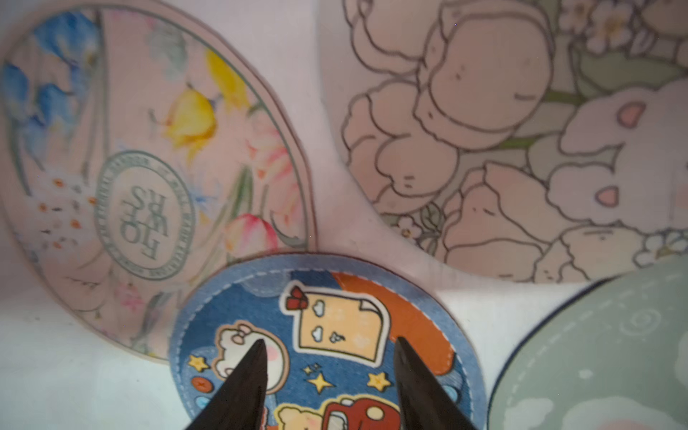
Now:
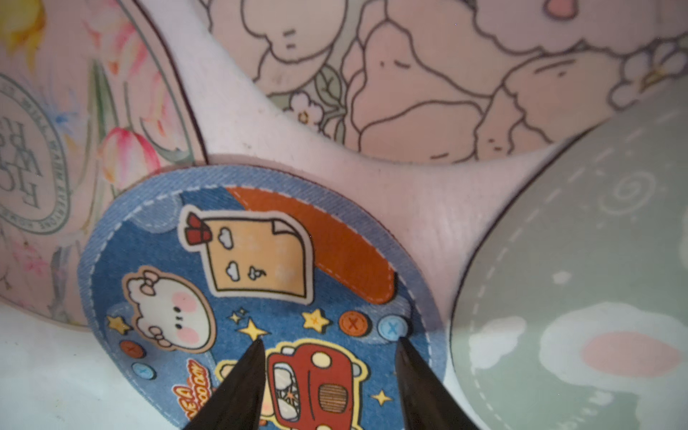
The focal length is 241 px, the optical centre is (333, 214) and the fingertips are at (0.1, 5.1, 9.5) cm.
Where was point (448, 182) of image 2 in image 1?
[507, 293]
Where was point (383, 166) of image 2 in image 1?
[460, 275]
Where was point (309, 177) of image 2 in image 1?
[400, 273]
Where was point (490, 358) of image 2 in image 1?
[520, 428]
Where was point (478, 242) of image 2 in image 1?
[524, 338]
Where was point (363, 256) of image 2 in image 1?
[430, 337]
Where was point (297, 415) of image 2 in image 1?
out of view
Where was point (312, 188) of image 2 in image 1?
[400, 281]
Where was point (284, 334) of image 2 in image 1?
[347, 388]
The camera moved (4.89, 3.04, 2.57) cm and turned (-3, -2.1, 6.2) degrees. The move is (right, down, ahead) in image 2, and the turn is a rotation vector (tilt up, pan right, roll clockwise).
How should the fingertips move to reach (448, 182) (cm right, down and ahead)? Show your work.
In image 1: (507, 293)
Lens distortion: small, but non-square pixels can throw off triangulation
Depth ≈ 8.7 cm
Right of the camera = (x − centre x) × depth ÷ focal length = (448 − 333) × 8.7 ÷ 241 = 4.2 cm
Down from the camera = (y − centre y) × depth ÷ focal length = (182 − 214) × 8.7 ÷ 241 = -1.2 cm
From the fingertips = (right, down, depth) − fingertips = (4.2, -1.2, 8.7) − (0.1, 5.1, 9.5) = (4.1, -6.3, -0.8) cm
If I closed now, would that point be between the fingertips? no
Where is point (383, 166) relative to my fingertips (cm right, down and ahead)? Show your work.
In image 1: (460, 275)
Lens distortion: small
Corrected for the turn = (460, 275) rotated by (3, 2.1, -6.2) degrees = (475, 248)
Disparity in x = 475 − 383 = 92 px
Pixels from centre = 475 − 333 = 142 px
Depth = (focal length × move right − pixels from centre × move ahead) ÷ disparity = (241 × 4.89 − 142 × 2.57) ÷ 92 = (1178.49 − 364.94) ÷ 92 = 813.55 ÷ 92 = 8.8 cm
Right of the camera ≈ 1.8 cm
Down from the camera ≈ -1.6 cm
From the fingertips = (right, down, depth) − fingertips = (1.8, -1.6, 8.8) − (0.1, 5.1, 9.5) = (1.7, -6.7, -0.7) cm
If I closed now, would that point be between the fingertips? no
